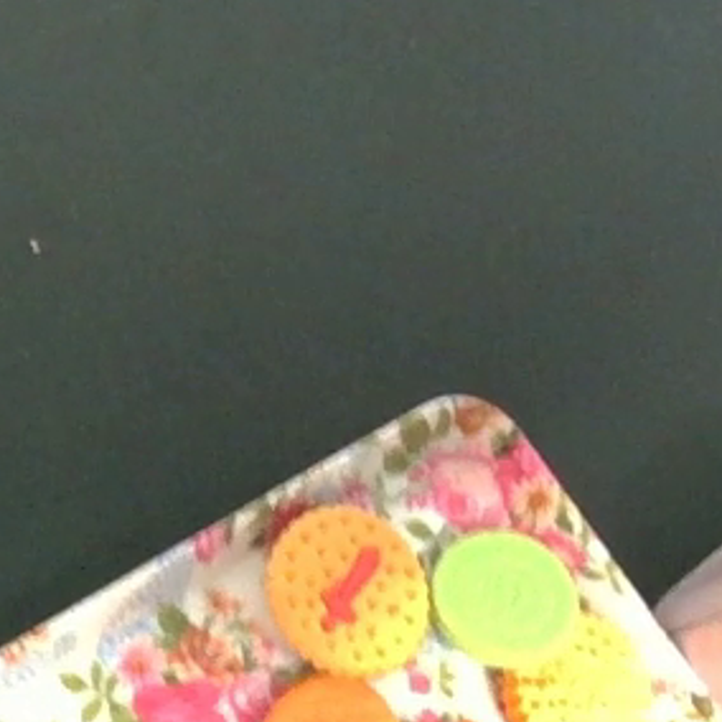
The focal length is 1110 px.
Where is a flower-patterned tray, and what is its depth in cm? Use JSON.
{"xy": [128, 692], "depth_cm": 29.0}
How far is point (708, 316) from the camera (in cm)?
42.4
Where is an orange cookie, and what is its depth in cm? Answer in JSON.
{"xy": [347, 573], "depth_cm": 30.9}
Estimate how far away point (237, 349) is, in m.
0.348
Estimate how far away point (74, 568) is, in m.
0.301
